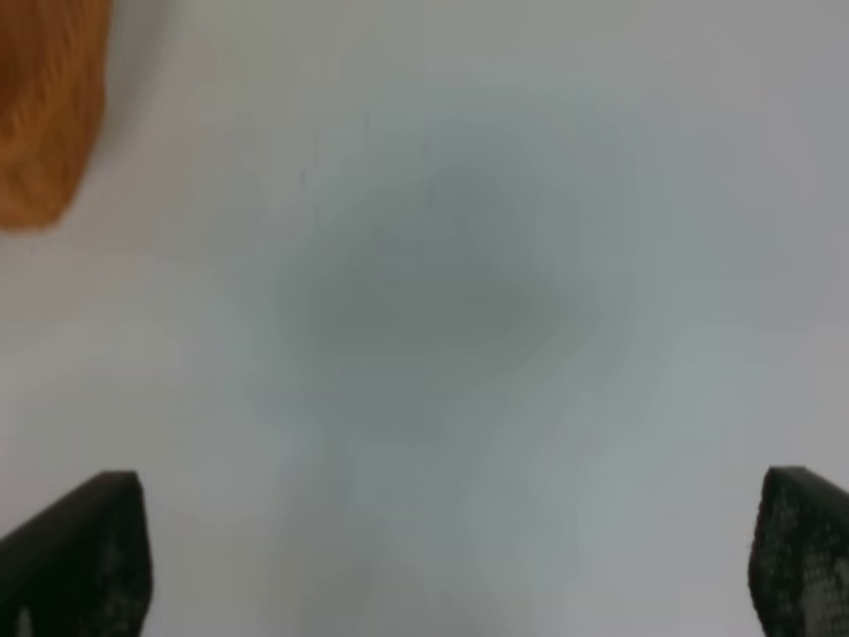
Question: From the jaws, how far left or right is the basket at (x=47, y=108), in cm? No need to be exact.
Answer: I'd say 18 cm to the left.

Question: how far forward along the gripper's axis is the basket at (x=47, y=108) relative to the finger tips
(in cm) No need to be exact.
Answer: 30 cm forward.

